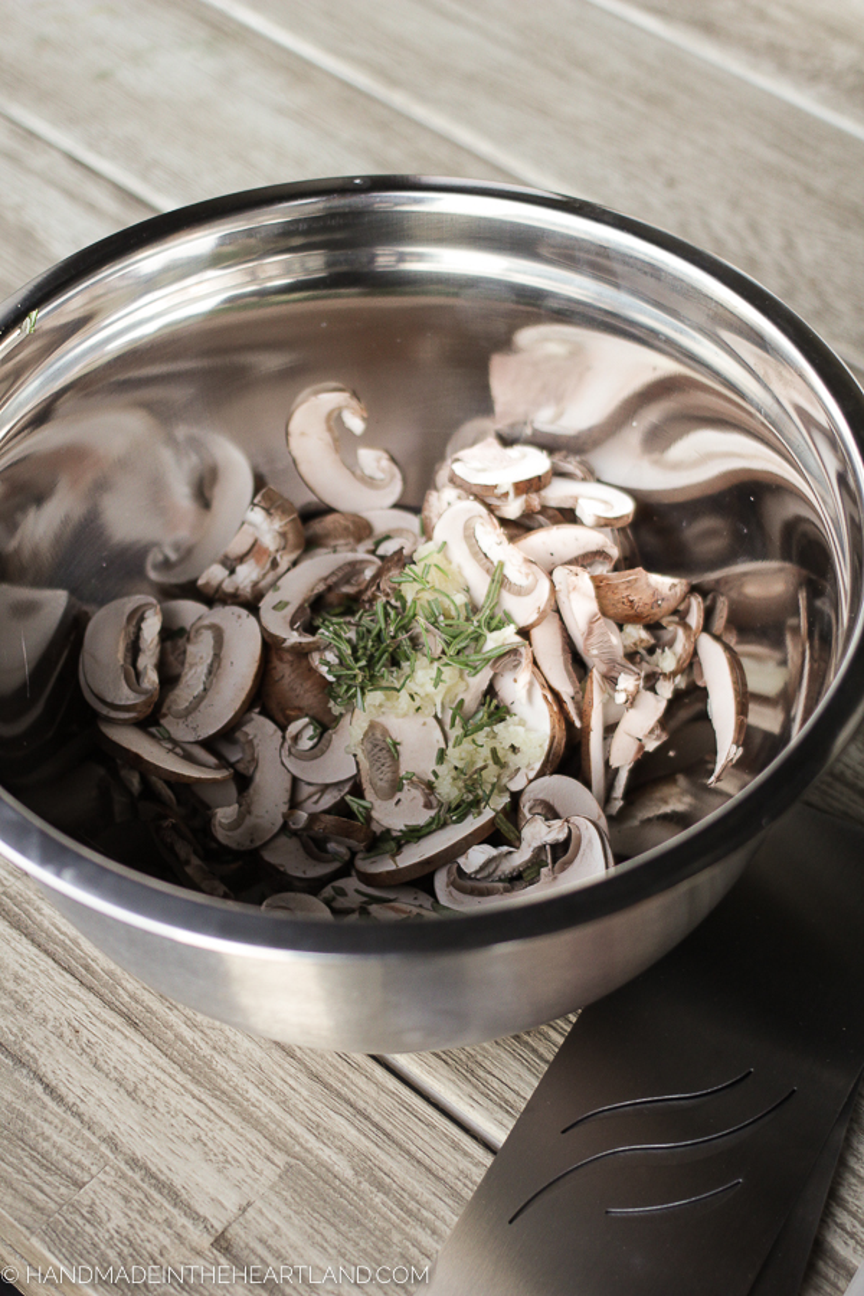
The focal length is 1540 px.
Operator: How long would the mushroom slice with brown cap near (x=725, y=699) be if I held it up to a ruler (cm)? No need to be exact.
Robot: around 4 cm
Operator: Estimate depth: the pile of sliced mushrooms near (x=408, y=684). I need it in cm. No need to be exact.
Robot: around 45 cm
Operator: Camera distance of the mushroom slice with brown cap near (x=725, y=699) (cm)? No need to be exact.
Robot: around 44 cm
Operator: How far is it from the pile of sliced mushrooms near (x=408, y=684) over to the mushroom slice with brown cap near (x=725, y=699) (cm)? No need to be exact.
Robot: around 9 cm
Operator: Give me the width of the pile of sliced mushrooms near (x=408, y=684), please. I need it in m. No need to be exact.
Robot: around 0.19 m
